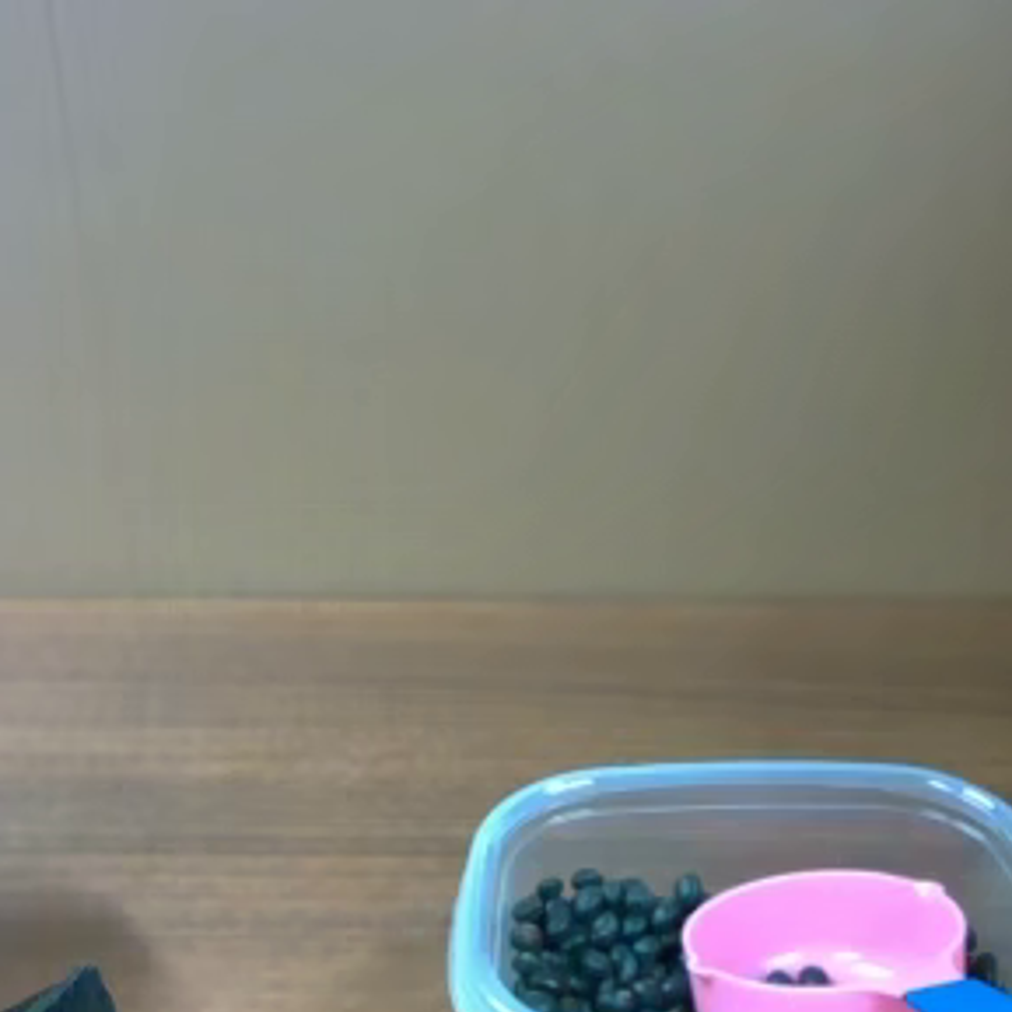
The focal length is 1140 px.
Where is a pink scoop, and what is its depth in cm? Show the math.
Pixel: (866, 926)
Endpoints: (684, 952), (964, 952)
Size in pixels = 964 − 684 = 280 px
Actual size ≈ 7.2 cm
Depth = focal length × actual size / size in pixels = 1140 × 7.2 / 280 = 29.3 cm
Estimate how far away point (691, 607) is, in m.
0.63
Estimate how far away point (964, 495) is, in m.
0.63
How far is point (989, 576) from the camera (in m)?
0.66
